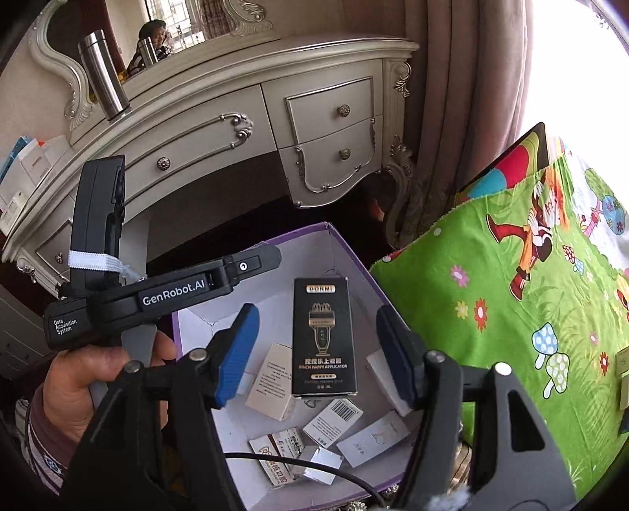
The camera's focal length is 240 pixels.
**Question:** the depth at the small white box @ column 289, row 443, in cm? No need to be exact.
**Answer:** 23

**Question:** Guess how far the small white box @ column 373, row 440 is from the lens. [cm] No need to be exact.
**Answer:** 21

